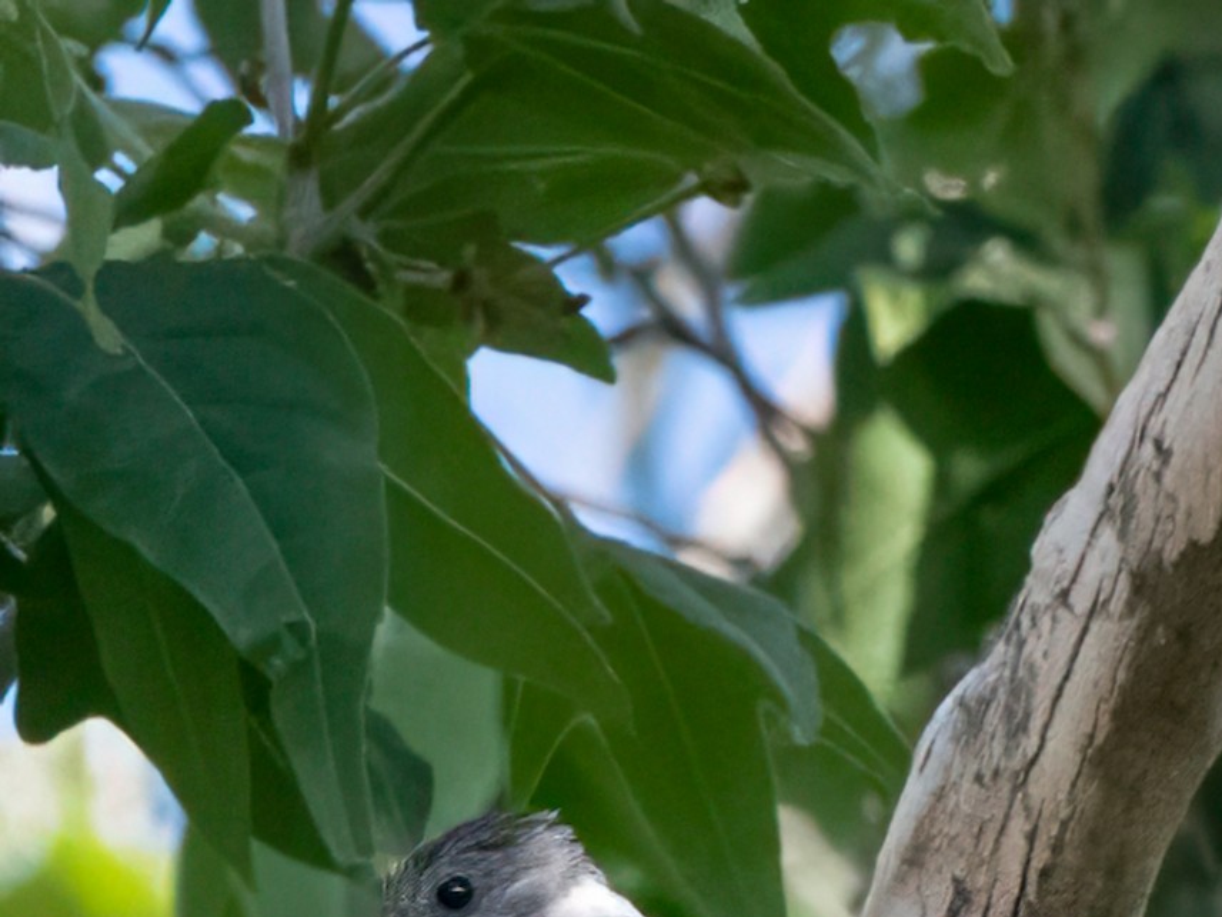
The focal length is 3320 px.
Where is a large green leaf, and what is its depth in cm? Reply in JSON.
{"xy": [701, 753], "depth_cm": 62.8}
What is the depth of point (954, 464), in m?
0.881
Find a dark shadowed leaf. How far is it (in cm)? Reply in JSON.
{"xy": [170, 683], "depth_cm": 57.7}
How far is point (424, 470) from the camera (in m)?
0.584
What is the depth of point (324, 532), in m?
0.541
